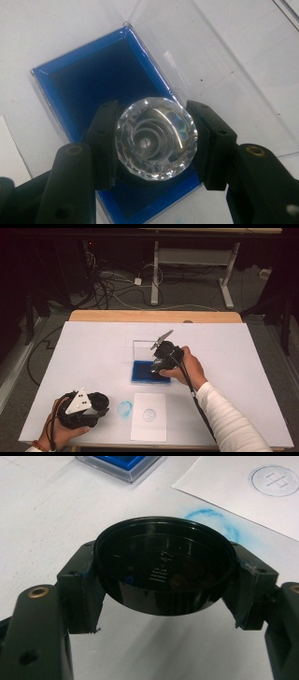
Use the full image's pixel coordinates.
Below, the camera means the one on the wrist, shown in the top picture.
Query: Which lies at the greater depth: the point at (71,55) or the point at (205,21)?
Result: The point at (205,21)
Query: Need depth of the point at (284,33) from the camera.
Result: ~205 mm
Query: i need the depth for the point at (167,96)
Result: ~155 mm
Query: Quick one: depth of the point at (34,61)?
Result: ~163 mm
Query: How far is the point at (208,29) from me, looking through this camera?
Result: ~194 mm
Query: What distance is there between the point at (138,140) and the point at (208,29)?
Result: ~152 mm
